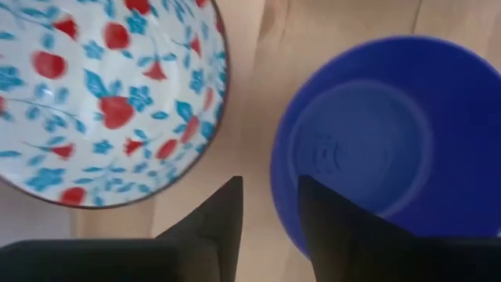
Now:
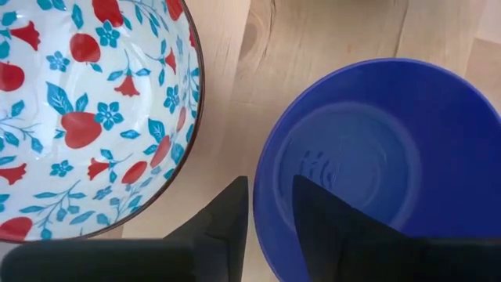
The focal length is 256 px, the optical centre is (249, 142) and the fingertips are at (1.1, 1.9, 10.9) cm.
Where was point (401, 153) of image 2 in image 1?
[413, 135]
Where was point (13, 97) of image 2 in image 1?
[59, 84]
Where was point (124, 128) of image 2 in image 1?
[154, 110]
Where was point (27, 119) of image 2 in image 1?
[71, 104]
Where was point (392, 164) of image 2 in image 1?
[403, 145]
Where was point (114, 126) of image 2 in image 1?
[145, 108]
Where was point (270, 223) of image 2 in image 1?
[287, 197]
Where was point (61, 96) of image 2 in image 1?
[98, 82]
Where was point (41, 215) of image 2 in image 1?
[92, 186]
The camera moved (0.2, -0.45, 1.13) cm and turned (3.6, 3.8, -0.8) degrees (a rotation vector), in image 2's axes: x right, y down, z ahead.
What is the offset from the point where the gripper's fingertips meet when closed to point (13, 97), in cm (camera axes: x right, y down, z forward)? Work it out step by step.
Match in image 1: (59, 84)
Lens distortion: small
With the camera's turn undone = (59, 84) rotated by (-3.6, -3.8, 0.8) degrees = (35, 95)
Parallax in x = 35 - 13 = 22 px
Pixels from centre = 35 - 249 = -214 px
Depth = (focal length · move right - pixels from centre · move ahead) / parallax = (256 · 0.2 - (-214) · 1.13) / 22 = (51.2 - (-241.82)) / 22 = 293.02 / 22 = 13.3 cm
Right of the camera ≈ -12.4 cm
Down from the camera ≈ -2.4 cm
From the fingertips = (right, down, depth) - fingertips = (-12.4, -2.4, 13.3) - (1.1, 1.9, 10.9) = (-13.5, -4.3, 2.4) cm
Is that point where the fingertips would close? no
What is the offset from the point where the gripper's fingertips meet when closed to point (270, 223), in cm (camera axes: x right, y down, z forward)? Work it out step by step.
Match in image 1: (287, 197)
Lens distortion: small
With the camera's turn undone = (287, 197) rotated by (-3.6, -3.8, 0.8) degrees = (269, 214)
Parallax in y = 214 - 223 = -9 px, too small to triangulate
Depth by eye ≈ 12.0 cm
Right of the camera = (x - centre x) · depth / focal length = (270 - 249) · 12.0 / 256 = 1.0 cm
Down from the camera = (y - centre y) · depth / focal length = (223 - 142) · 12.0 / 256 = 3.8 cm
From the fingertips = (right, down, depth) - fingertips = (1.0, 3.8, 12.0) - (1.1, 1.9, 10.9) = (-0.1, 1.9, 1.1) cm
Is that point where the fingertips would close? no
